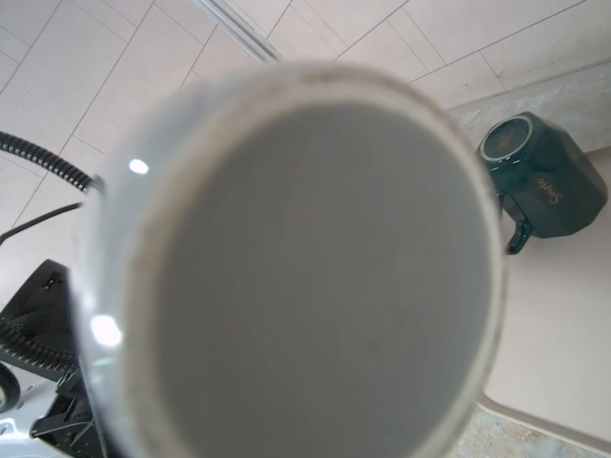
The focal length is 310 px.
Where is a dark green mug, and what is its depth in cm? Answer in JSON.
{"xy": [551, 191], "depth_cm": 29.5}
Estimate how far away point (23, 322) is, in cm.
19.9
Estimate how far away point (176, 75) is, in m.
0.711
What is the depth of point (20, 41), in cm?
59.3
